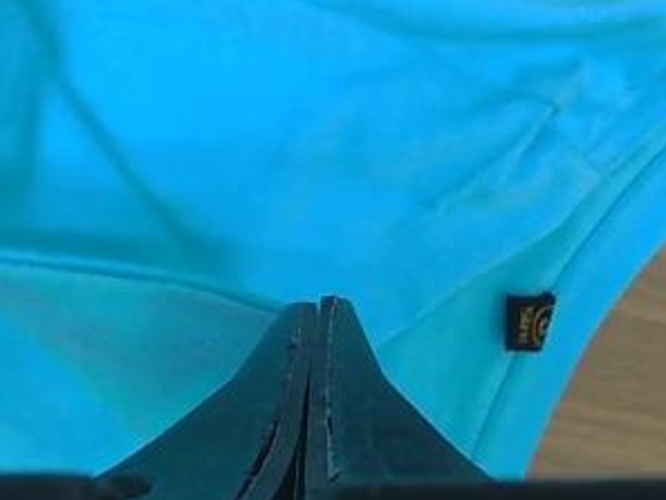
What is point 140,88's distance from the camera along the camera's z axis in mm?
203

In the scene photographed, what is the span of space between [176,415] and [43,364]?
34 mm

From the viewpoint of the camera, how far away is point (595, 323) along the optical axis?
0.27 metres

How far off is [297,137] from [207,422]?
5.29 inches

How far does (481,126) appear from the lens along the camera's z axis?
233 mm

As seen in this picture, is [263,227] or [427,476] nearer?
[427,476]

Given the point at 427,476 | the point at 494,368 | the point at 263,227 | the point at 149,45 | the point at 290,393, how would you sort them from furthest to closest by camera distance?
the point at 494,368
the point at 263,227
the point at 149,45
the point at 290,393
the point at 427,476

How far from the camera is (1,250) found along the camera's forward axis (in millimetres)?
202

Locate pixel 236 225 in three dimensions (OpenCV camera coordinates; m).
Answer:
(-0.024, -0.006, 0.221)

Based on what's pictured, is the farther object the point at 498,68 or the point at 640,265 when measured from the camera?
the point at 640,265

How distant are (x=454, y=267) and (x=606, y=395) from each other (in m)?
0.08

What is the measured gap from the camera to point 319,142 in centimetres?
22.1

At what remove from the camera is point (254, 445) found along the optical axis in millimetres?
87

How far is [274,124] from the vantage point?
21.6cm

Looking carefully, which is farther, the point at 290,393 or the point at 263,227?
the point at 263,227

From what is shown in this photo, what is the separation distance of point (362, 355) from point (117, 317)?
0.369 ft

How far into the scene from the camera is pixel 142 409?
220mm

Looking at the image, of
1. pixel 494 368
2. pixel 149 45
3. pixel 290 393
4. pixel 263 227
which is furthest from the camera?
pixel 494 368

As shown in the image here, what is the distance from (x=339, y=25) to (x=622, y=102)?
86 millimetres

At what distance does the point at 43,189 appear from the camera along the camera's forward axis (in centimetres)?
20.3

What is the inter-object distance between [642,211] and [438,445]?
20.1 centimetres

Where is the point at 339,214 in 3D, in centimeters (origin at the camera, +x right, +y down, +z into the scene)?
(0.2, -0.9, 23.0)

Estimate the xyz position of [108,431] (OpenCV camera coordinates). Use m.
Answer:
(-0.055, 0.044, 0.220)
